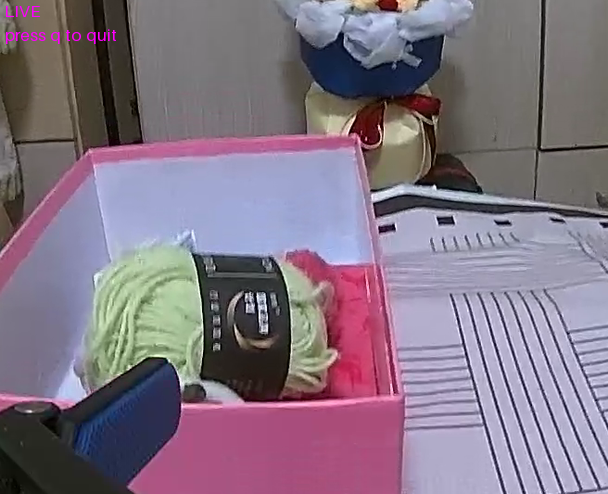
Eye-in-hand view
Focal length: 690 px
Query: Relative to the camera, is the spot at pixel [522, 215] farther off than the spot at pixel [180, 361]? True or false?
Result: True.
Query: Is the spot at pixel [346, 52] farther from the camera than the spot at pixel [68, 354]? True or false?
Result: True.
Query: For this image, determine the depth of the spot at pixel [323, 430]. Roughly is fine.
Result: ~0.24 m.
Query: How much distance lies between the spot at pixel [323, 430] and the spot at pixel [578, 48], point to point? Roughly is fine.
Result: ~1.08 m.
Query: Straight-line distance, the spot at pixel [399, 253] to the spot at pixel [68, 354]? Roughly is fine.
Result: ~0.28 m.
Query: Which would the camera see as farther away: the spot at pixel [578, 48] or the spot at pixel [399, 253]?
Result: The spot at pixel [578, 48].
